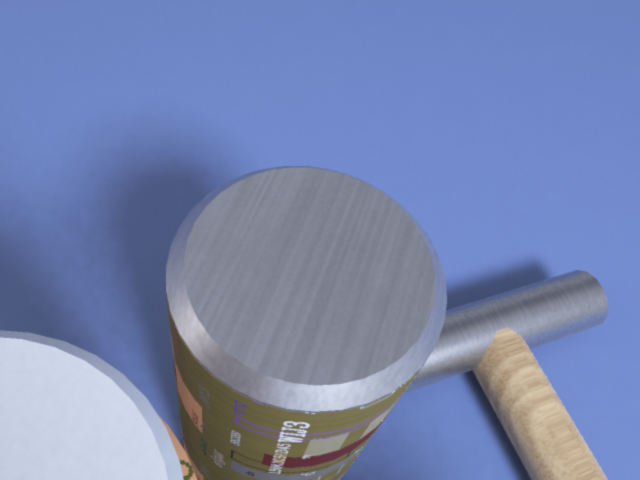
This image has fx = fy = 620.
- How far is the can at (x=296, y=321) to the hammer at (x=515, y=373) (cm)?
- 14.2 cm
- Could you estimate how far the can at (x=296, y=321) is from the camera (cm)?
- 13.3 cm
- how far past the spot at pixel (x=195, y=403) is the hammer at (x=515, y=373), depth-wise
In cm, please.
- 9.0 cm
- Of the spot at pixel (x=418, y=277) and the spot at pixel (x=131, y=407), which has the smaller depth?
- the spot at pixel (x=131, y=407)
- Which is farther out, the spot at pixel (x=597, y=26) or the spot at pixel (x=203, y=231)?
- the spot at pixel (x=597, y=26)
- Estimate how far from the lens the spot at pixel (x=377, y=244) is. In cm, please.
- 14.8 cm
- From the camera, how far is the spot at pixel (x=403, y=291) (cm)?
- 14.1 cm
